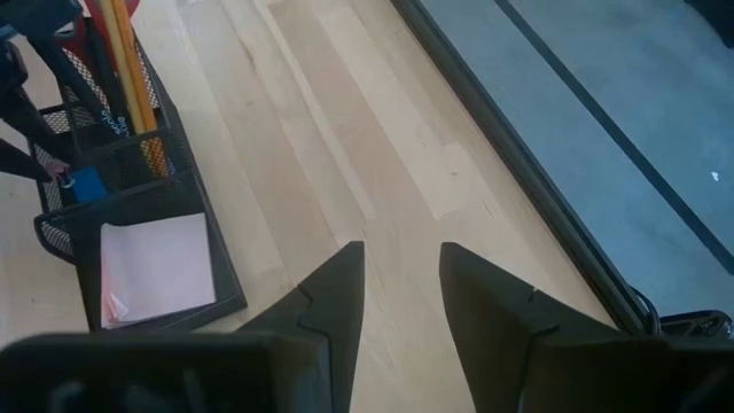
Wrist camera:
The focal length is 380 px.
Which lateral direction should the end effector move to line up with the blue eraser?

left

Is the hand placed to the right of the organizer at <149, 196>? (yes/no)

Yes

